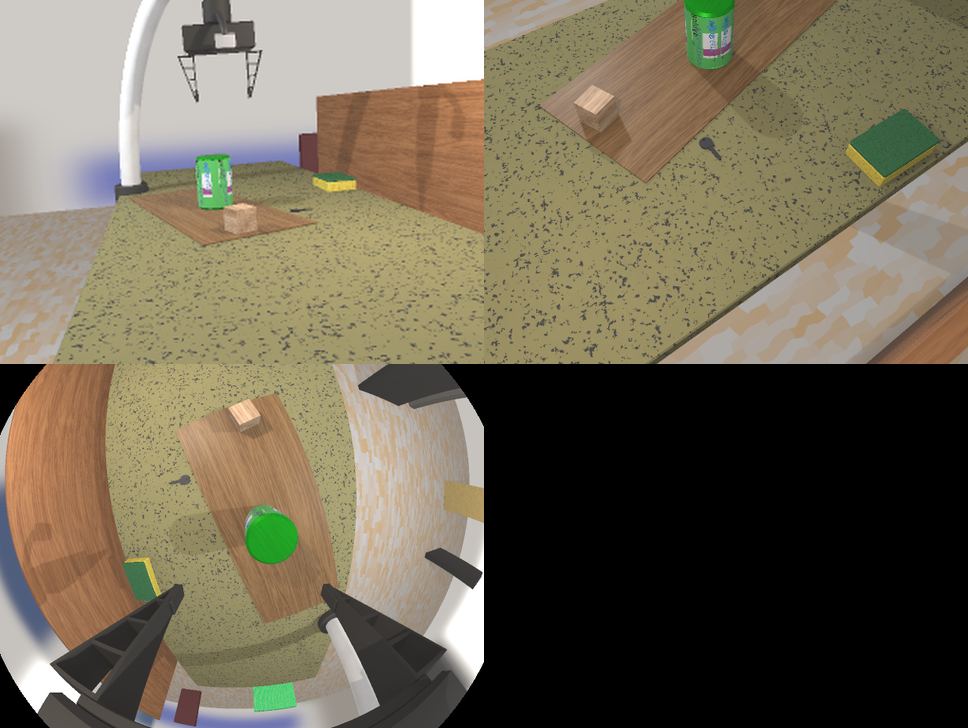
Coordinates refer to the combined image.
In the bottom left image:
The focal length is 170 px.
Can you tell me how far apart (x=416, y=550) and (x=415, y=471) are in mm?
935

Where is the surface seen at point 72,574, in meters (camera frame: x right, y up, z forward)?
(-0.460, -0.079, 0.276)

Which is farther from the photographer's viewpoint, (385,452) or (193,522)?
(385,452)

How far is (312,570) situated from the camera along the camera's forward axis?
1.176 ft

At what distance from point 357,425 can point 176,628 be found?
1.72 m

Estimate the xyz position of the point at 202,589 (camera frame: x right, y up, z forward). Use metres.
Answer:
(-0.094, -0.103, 0.382)

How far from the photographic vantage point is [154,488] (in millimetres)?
303

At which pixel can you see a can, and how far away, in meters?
(270, 535), 0.218 meters

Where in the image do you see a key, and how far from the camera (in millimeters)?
(182,480), 295 millimeters

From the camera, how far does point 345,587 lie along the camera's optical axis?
0.38m

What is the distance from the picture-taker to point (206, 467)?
288mm

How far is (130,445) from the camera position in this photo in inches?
10.50

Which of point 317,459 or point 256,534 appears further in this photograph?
point 317,459

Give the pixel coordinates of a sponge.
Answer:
[141, 578]

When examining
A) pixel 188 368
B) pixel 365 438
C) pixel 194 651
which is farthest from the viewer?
pixel 365 438

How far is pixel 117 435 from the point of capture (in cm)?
25.3

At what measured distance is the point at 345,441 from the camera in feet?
0.85

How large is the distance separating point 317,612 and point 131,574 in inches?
19.75

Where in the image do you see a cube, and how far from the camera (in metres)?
[244,415], 0.219 metres

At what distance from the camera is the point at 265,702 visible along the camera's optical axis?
1.39 m

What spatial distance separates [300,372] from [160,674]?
117.3 cm
